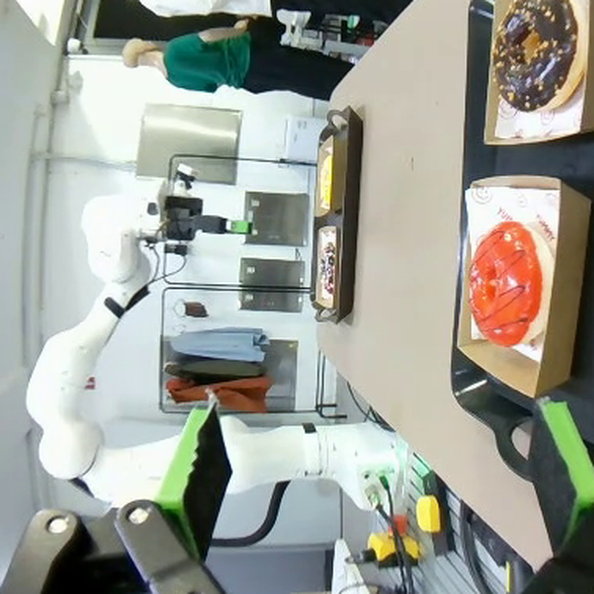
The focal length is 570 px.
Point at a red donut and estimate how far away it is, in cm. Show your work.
Position in the image: (508, 282)
Edge pixels: (506, 222), (506, 346)
Size in pixels = 346 − 222 = 124 px
Actual size ≈ 8.9 cm
Distance = focal length × actual size / size in pixels = 570 × 8.9 / 124 = 40.9 cm
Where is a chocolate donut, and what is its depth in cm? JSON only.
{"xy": [539, 44], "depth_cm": 36.4}
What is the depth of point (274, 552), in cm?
437.1
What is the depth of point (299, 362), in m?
4.52
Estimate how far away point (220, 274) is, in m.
4.40
